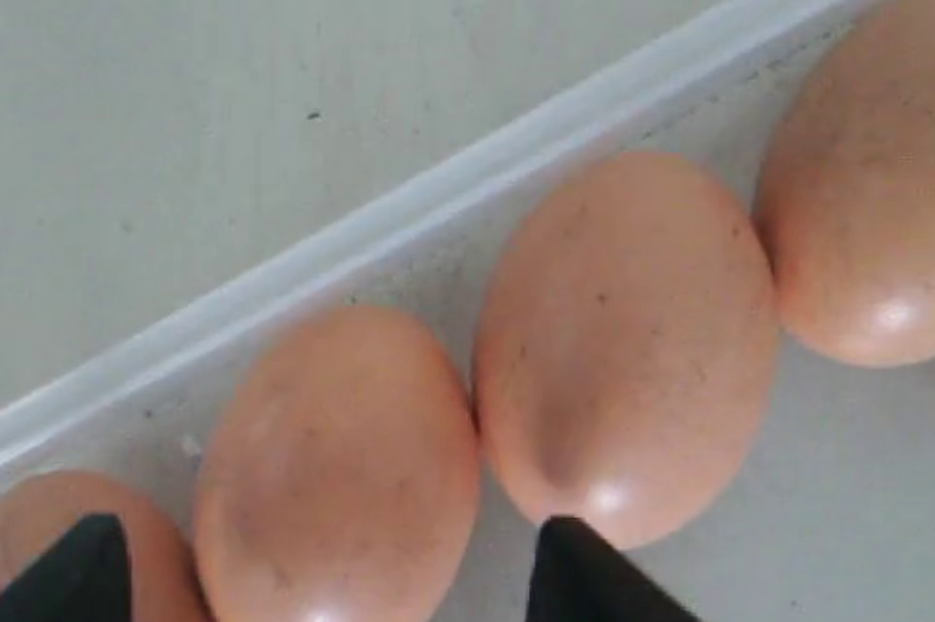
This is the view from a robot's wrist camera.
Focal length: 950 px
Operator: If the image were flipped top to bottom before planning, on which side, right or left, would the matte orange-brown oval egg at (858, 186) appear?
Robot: right
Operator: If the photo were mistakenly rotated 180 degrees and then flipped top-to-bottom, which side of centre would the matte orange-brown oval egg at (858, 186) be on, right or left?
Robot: left
